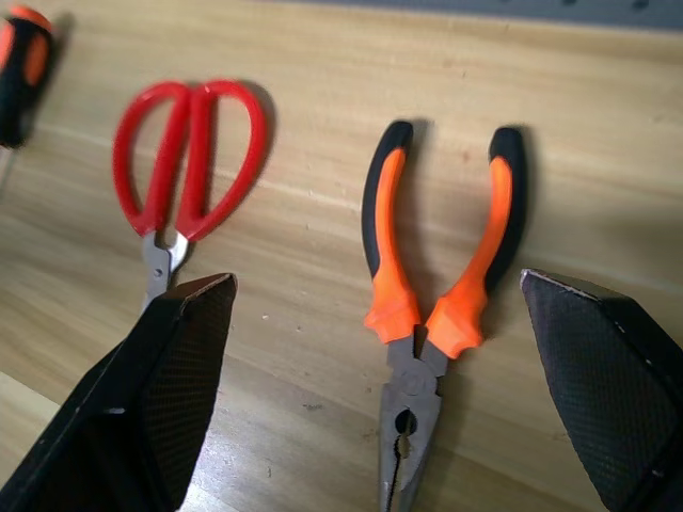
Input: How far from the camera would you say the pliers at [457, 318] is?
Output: 5.9 inches.
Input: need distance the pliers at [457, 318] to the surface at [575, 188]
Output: 2.8 inches.
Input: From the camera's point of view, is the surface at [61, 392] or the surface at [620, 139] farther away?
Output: The surface at [61, 392].
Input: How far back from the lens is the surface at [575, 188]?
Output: 6.5 inches.
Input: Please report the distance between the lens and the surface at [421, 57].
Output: 7.7 inches.
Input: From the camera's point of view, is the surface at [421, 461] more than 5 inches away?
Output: Yep.
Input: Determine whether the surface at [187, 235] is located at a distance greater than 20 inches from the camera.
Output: Nope.
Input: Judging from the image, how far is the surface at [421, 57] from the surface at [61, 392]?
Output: 9.9 inches.
